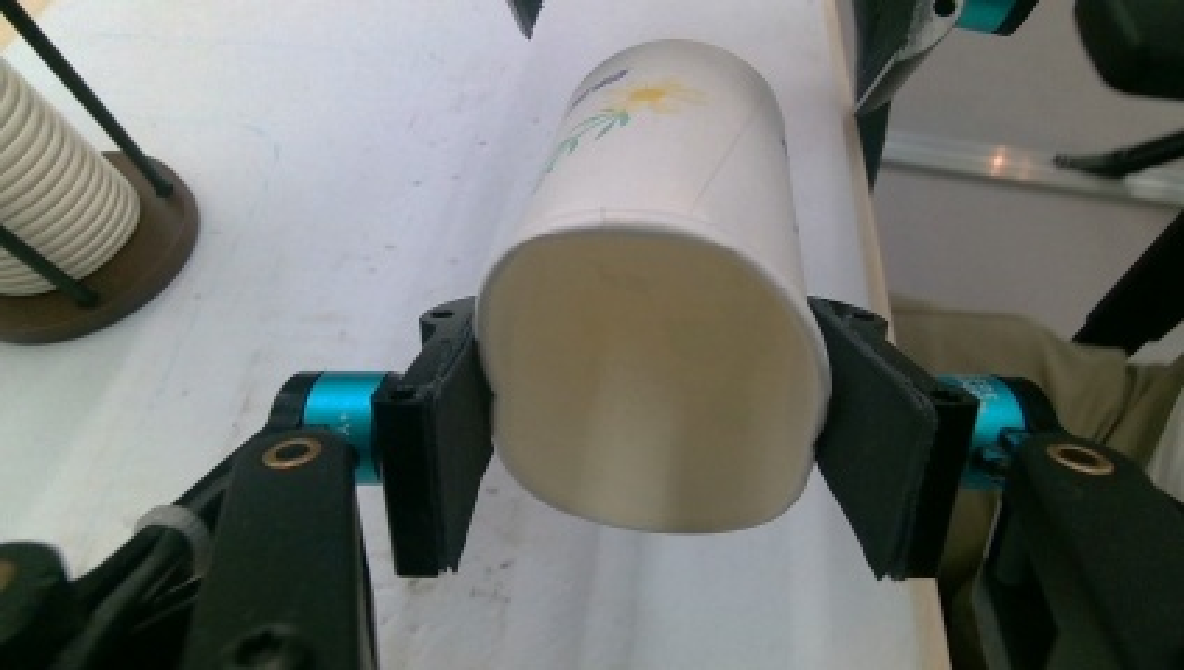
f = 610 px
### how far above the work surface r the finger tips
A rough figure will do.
125 mm

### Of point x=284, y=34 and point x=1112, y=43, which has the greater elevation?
Point x=1112, y=43

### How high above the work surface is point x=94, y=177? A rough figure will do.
39 mm

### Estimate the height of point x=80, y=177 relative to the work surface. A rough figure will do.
44 mm

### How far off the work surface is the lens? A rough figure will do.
227 mm

